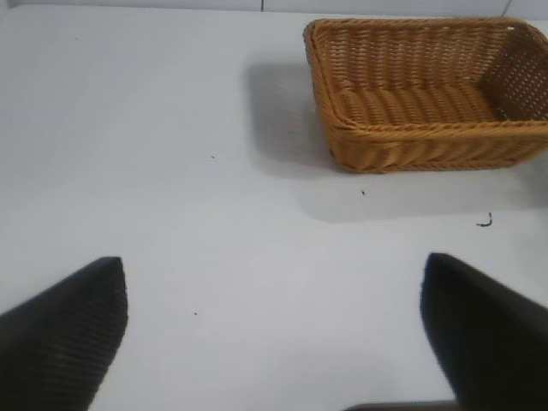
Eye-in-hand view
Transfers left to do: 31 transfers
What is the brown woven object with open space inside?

A wicker basket

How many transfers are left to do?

There are 31 transfers left to do.

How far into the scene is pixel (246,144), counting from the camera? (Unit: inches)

18.0

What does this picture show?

An empty brown wicker basket sits on a white surface, with two dark gripper fingers reaching in from the bottom corners.

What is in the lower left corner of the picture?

It is a dark, blurry gripper finger.

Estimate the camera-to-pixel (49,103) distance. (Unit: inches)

18.4

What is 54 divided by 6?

Nine

